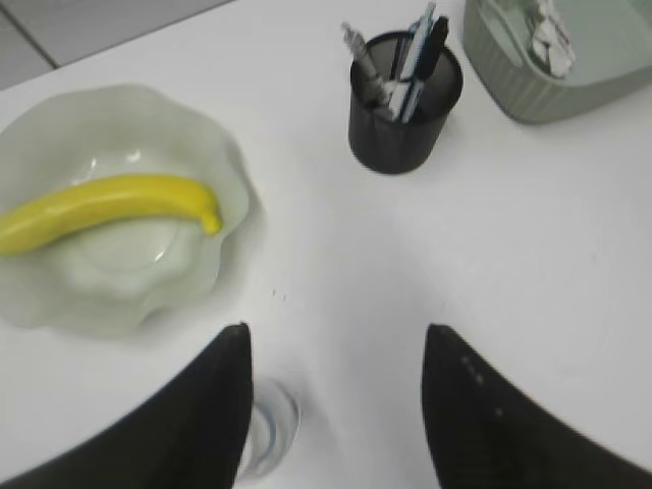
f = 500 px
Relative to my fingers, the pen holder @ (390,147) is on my right.
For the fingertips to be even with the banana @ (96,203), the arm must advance 27.8 cm.
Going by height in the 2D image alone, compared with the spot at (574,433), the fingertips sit higher.
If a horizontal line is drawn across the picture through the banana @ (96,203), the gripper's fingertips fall below it.
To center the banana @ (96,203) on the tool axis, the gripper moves 18.6 cm left and 5.0 cm down.
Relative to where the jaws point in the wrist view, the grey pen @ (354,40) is 7.1 cm up.
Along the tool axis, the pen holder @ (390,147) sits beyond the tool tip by 28.6 cm.
